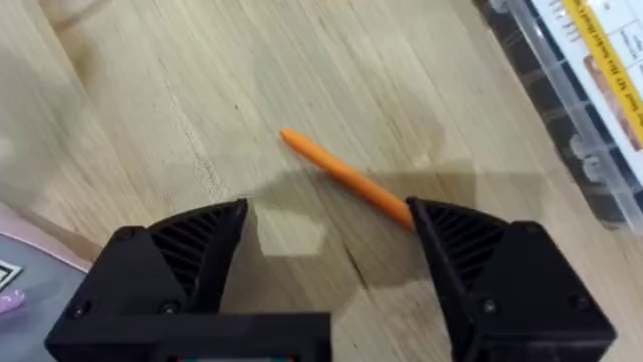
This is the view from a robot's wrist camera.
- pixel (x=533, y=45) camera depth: 0.190 m
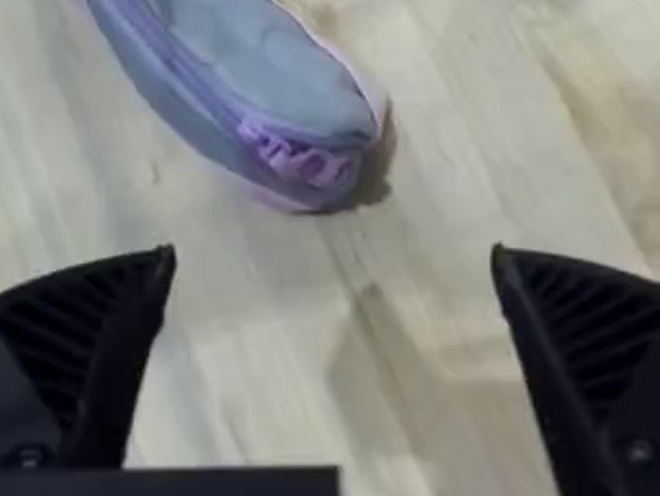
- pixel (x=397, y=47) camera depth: 0.359 m
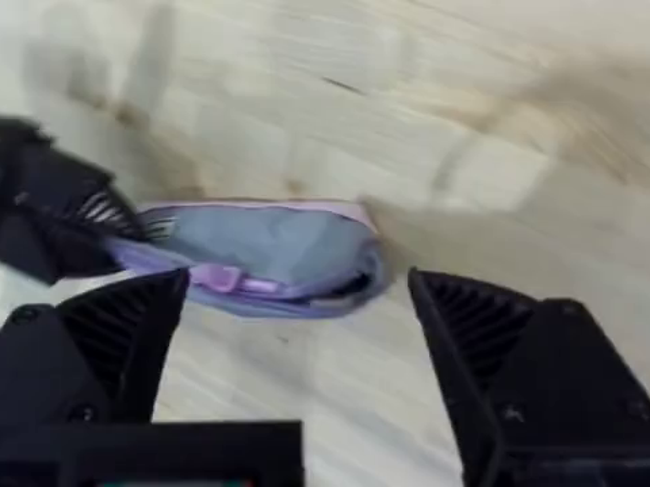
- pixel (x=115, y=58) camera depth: 0.419 m
